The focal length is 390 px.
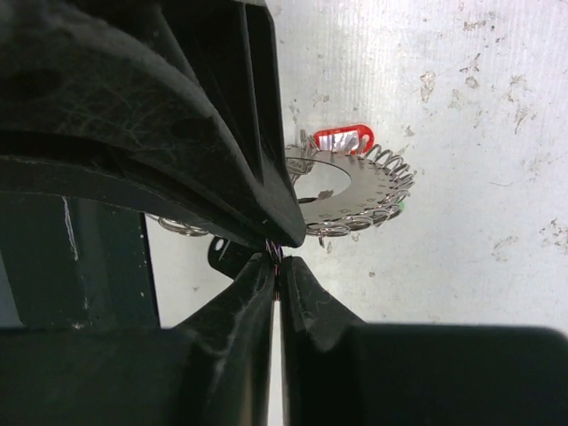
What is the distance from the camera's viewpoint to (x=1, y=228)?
336 mm

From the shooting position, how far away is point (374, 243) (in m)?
0.33

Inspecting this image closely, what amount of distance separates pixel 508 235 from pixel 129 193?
0.32 meters

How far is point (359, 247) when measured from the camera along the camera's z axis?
0.33m

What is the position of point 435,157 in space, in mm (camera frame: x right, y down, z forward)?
(118, -43, 300)

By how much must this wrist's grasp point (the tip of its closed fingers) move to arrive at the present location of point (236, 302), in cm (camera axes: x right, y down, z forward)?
(-0.8, 0.3, -5.7)

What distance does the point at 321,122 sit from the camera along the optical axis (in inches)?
11.63

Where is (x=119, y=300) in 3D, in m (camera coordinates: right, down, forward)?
(-0.152, 0.081, 0.355)

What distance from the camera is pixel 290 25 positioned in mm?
274

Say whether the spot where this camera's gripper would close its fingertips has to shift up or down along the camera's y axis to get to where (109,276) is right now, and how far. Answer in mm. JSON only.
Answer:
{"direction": "down", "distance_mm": 40}

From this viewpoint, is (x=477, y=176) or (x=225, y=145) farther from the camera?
(x=477, y=176)

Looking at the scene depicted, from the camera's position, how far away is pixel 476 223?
0.32 meters

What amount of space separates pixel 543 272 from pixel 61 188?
0.37 meters

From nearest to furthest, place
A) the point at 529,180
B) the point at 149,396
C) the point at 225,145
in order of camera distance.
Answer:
the point at 149,396
the point at 225,145
the point at 529,180

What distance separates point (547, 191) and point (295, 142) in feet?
0.67

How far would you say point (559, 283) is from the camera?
330 mm

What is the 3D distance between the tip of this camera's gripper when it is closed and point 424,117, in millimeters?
200

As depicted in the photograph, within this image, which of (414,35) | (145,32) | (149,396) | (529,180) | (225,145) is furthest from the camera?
(529,180)

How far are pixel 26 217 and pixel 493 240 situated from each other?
0.40 metres

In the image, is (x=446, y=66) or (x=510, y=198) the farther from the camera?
(x=510, y=198)

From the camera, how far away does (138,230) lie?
33.3 centimetres

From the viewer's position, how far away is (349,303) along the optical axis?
1.133 feet

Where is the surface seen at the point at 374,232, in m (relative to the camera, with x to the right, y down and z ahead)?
(0.076, 0.017, 0.325)

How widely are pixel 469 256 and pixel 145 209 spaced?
300 millimetres

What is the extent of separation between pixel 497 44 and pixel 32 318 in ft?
1.51

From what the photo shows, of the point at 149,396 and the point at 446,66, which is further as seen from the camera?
the point at 446,66

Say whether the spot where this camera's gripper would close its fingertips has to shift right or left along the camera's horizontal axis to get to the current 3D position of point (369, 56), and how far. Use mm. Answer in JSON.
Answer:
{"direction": "right", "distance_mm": 65}
